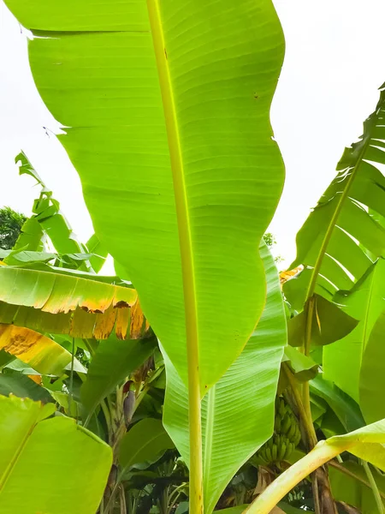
From the viewpoint of this photo, the green banana bunch is 4.18 m away.
The straight-line distance between the point at <110, 26> and the green banana bunch near <280, 436> is 3.08 m.
Going straight from the point at <185, 315> to the point at <167, 136> covers 0.98 m.
